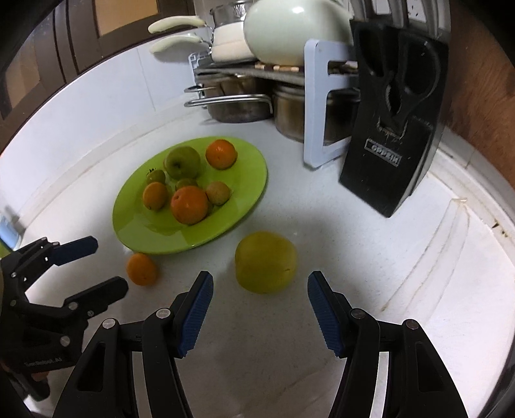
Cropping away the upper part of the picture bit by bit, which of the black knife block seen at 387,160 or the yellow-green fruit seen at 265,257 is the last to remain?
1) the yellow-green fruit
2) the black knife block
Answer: 1) the yellow-green fruit
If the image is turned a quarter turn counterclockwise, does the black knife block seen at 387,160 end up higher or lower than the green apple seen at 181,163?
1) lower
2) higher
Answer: 2) higher
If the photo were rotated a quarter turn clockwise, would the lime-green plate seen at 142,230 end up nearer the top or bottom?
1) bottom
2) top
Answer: 2) top
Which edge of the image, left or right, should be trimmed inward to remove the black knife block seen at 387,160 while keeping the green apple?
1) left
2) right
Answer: 2) right
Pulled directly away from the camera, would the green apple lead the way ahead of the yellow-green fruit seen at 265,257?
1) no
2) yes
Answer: 2) yes
